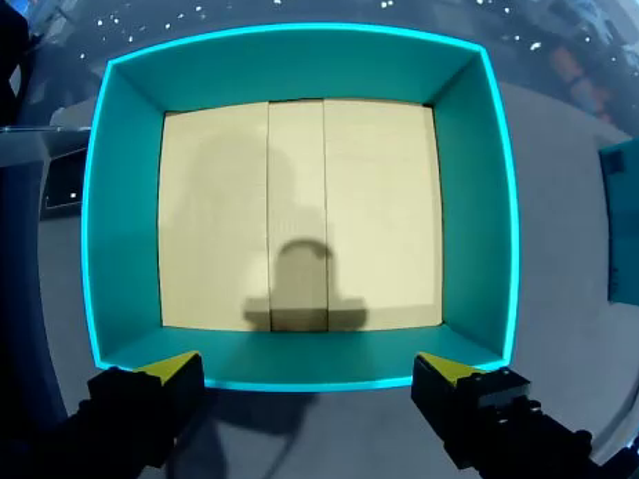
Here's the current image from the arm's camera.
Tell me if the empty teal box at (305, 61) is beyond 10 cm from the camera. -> Yes
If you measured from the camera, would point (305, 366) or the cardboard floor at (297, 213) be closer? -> Point (305, 366)
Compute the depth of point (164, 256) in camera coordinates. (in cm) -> 32.6 cm
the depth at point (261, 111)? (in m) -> 0.333 m
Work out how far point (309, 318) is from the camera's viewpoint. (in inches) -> 12.9 in
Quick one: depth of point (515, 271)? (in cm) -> 20.2 cm
